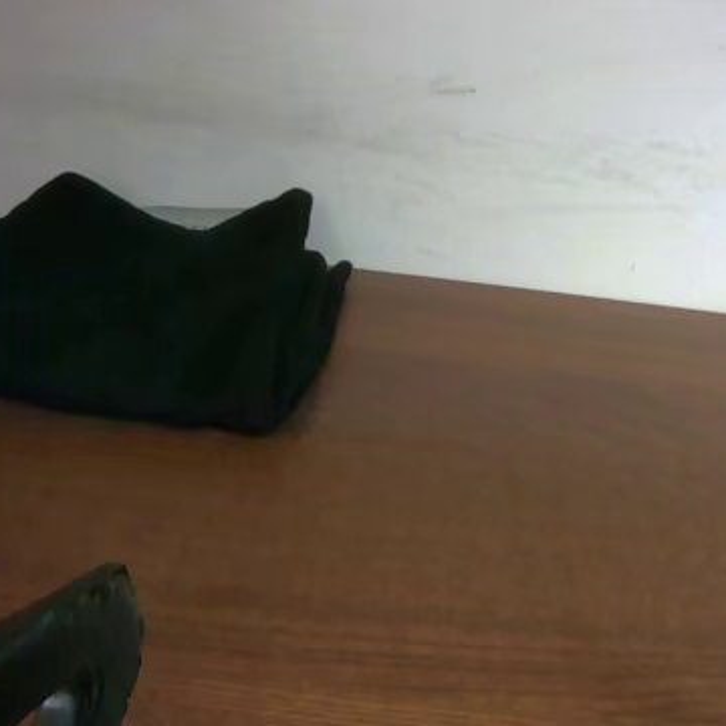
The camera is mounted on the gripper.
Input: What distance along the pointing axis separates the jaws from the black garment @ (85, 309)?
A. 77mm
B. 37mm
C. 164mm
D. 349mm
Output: D.
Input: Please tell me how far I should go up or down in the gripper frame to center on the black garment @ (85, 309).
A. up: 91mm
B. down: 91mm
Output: B.
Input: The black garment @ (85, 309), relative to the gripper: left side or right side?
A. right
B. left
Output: B.
